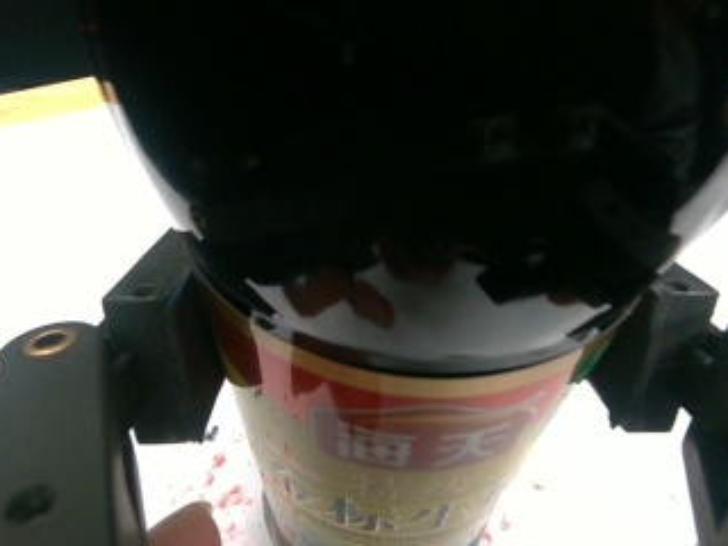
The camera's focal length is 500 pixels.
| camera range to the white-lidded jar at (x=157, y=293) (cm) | no white-lidded jar in this image |
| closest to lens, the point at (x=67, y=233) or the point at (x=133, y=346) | point at (x=133, y=346) |
